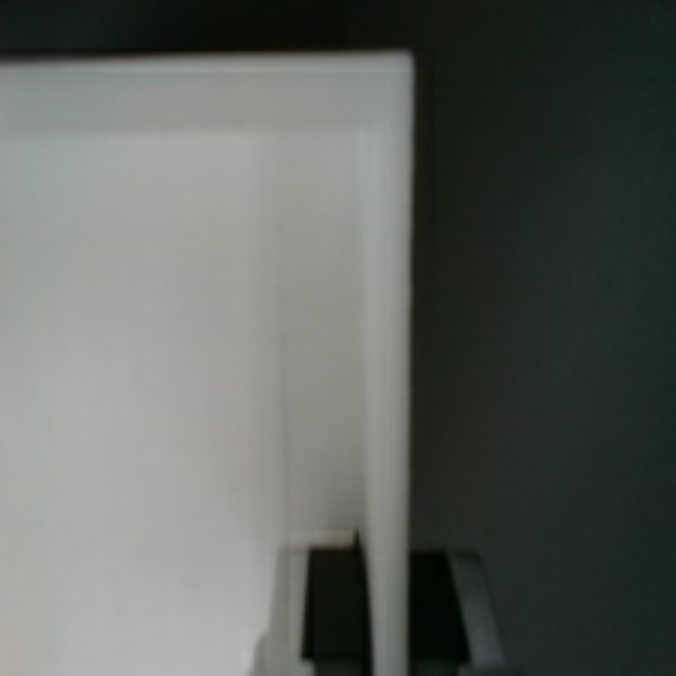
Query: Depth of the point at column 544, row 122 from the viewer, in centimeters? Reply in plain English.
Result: Relative to the camera, the point at column 544, row 122 sits at a depth of 17.2 cm.
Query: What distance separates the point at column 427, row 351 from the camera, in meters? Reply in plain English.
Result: The distance between the lens and the point at column 427, row 351 is 0.183 m.
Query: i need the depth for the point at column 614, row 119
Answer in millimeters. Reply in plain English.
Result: Measured from the camera, the point at column 614, row 119 is 173 mm away.
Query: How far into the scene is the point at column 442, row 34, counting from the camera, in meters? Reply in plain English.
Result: Relative to the camera, the point at column 442, row 34 sits at a depth of 0.167 m.
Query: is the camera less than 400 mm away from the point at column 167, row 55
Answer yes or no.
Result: Yes.
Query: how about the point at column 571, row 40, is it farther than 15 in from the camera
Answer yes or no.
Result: No.
